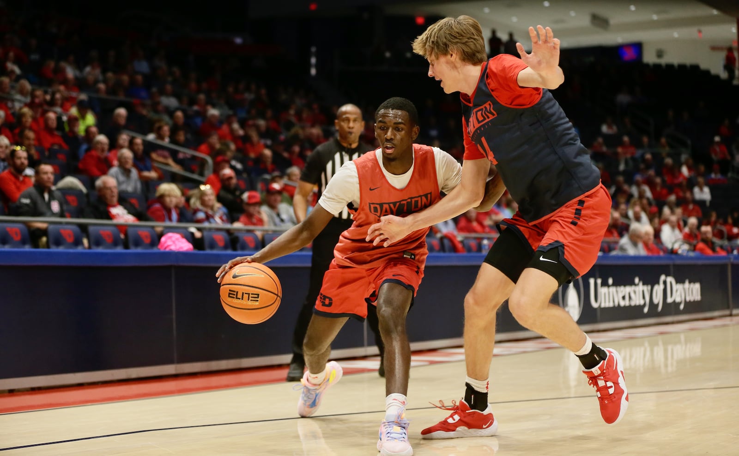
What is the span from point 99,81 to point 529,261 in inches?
496

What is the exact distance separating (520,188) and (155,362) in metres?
3.71

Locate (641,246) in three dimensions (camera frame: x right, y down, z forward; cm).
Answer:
(430, 30, 1220)

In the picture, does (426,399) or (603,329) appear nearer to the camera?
(426,399)

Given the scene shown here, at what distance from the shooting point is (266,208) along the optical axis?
10352 mm

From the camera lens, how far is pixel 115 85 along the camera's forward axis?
576 inches

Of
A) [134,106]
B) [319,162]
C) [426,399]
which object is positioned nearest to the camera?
[426,399]

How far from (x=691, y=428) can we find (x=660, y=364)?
305 cm

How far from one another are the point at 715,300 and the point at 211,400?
35.8 feet

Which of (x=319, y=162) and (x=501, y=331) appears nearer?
(x=319, y=162)

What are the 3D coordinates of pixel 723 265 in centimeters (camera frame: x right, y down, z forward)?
(632, 66, 1373)

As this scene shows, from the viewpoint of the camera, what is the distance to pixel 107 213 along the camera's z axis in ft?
28.0

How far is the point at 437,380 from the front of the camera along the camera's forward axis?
6.04m

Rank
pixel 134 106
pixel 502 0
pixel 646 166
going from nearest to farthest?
pixel 134 106
pixel 646 166
pixel 502 0

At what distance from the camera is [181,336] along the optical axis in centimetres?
634

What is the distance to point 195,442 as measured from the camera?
3674 mm

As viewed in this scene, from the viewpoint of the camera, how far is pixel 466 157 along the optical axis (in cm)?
379

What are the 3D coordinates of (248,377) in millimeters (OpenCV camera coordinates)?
(-1002, 1239, 6367)

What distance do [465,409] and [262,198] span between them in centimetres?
760

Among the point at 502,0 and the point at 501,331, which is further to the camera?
the point at 502,0

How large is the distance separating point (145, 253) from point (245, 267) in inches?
96.3

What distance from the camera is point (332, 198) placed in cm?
397

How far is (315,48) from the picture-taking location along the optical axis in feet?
92.2
